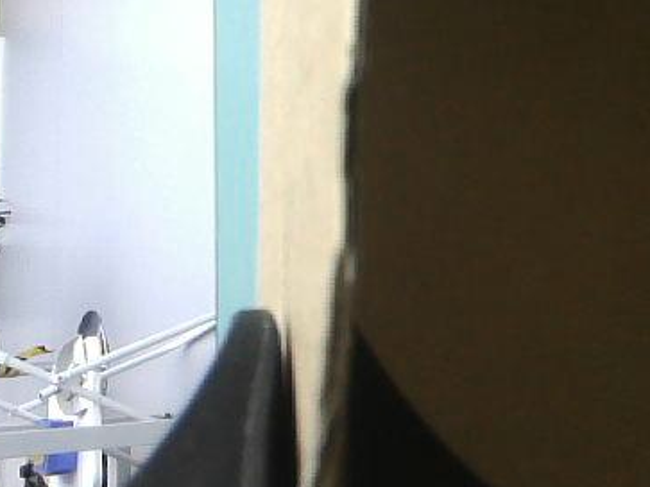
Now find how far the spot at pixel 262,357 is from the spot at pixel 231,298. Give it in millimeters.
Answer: 420 mm.
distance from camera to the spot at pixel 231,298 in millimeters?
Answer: 520 mm.
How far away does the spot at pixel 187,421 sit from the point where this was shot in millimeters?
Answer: 90 mm.
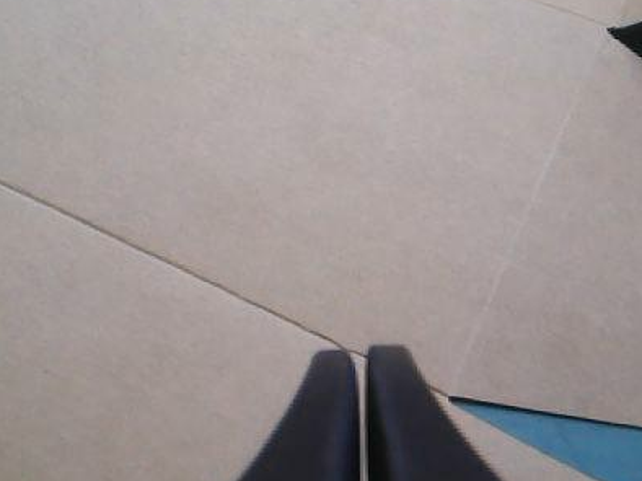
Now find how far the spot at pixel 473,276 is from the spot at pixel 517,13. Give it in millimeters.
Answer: 129 mm.
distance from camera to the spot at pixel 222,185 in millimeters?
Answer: 292 mm.
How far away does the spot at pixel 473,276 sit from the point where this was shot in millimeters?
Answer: 284 mm.
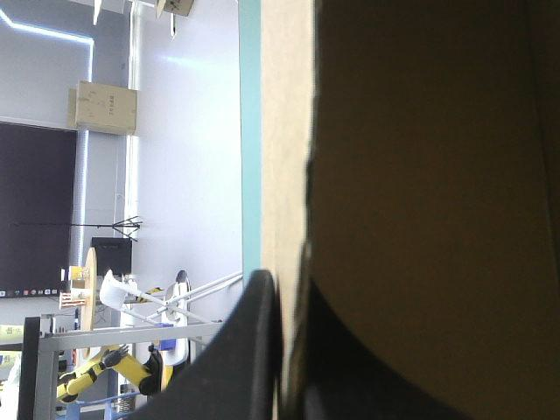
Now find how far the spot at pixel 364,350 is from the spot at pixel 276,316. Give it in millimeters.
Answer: 23 mm.
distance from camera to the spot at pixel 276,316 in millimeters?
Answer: 94 mm.
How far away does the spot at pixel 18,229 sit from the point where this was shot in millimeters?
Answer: 3819 mm.
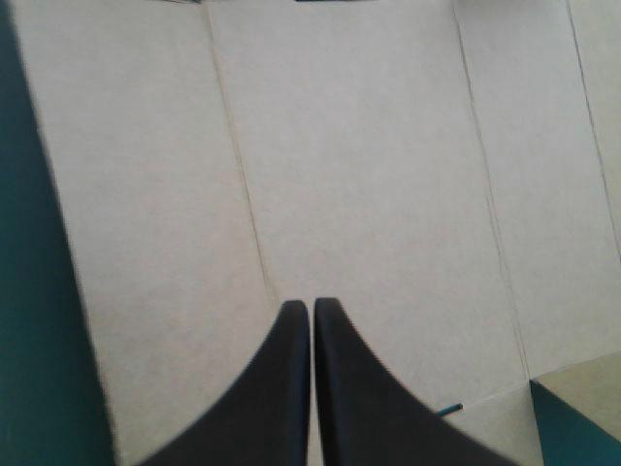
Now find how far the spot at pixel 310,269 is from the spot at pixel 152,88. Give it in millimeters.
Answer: 139 mm.
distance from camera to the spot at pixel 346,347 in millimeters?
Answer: 91 mm.
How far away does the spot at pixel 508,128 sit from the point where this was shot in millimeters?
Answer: 363 mm.
